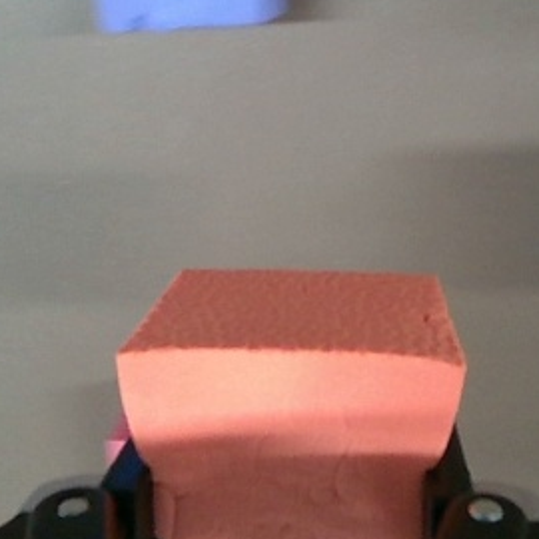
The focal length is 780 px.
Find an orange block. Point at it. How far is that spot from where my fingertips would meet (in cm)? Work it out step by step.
Where the fingertips would meet: at (299, 470), depth ≈ 16.4 cm
Orange block: at (290, 398), depth ≈ 13.2 cm
Forward = object depth − fingertip depth = 13.2 − 16.4 = -3.2 cm
Right of the fingertips ≈ 0.1 cm
Down from the fingertips ≈ -2.5 cm
Straight-line distance = √(forward² + right² + down²) = √((-3.2)² + 0.1² + (-2.5)²) = 4.1 cm
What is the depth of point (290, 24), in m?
0.344
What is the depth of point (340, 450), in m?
0.133
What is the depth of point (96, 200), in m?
0.372
